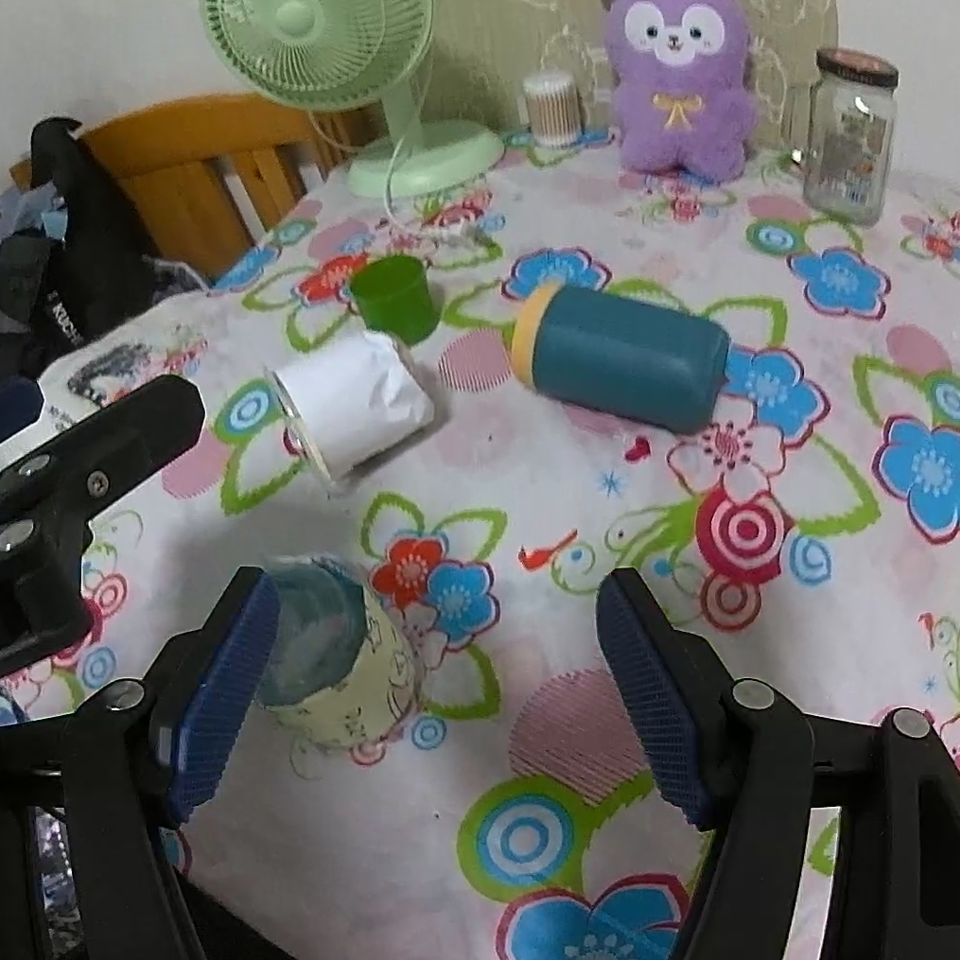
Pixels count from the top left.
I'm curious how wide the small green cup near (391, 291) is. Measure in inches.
Best guess: 1.9 in.

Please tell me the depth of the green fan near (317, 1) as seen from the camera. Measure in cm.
Looks like 36.6 cm.

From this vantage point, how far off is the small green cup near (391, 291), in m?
The small green cup near (391, 291) sits about 0.396 m away.

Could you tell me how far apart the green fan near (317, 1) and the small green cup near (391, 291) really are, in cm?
The distance is about 25.6 cm.

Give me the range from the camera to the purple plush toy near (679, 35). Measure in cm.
Close to 38.7 cm.

